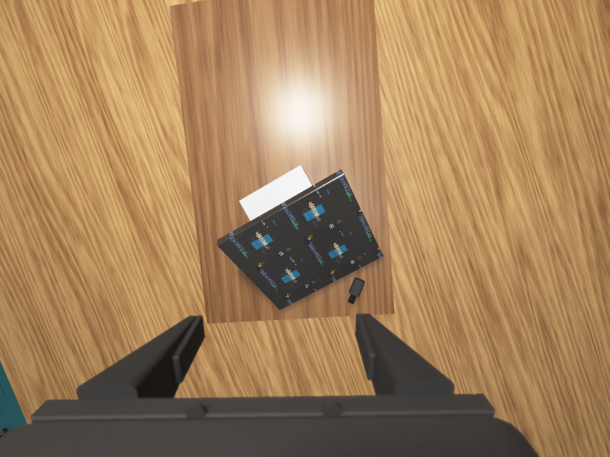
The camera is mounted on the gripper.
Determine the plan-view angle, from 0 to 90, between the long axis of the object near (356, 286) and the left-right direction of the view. 69 deg
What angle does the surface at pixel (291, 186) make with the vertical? 90 deg
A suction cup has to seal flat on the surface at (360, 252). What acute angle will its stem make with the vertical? 34 deg
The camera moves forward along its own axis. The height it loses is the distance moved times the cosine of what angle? 7 deg
